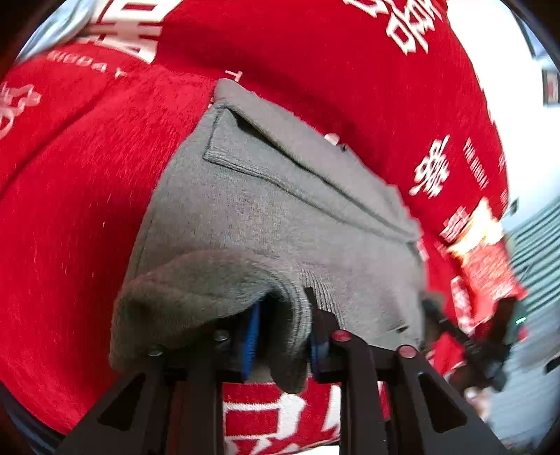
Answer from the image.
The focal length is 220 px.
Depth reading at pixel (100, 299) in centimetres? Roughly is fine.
8 centimetres.
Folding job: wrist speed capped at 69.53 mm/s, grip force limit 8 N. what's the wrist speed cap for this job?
69.53 mm/s
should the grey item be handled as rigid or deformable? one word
Deformable
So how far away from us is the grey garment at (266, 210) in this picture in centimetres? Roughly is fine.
17 centimetres.
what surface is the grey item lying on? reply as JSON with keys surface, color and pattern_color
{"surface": "cloth", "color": "red", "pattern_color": "white"}
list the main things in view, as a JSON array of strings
["grey fabric item", "red cloth with white patterns", "black gripper fingers"]
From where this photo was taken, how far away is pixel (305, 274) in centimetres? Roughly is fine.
16 centimetres.
